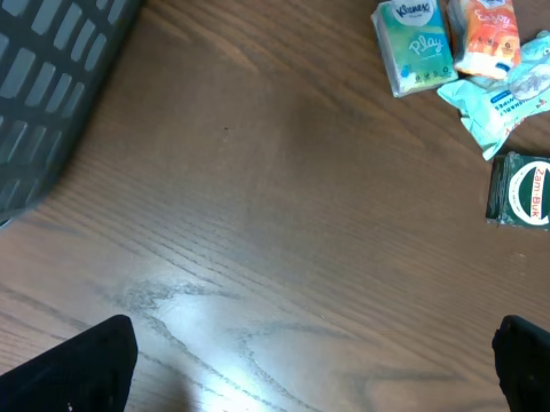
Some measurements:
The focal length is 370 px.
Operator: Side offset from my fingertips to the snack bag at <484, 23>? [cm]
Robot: 13.6 cm right
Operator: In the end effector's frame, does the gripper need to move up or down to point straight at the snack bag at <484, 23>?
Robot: up
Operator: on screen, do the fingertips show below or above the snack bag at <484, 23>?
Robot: below
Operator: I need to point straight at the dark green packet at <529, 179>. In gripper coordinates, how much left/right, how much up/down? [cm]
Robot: 19.0 cm right; 4.8 cm down
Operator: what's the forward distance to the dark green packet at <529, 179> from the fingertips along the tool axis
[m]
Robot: 0.230 m
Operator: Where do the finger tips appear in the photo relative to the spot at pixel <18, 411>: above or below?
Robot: above
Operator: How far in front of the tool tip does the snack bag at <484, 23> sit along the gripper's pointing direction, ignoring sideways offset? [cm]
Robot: 25.7 cm
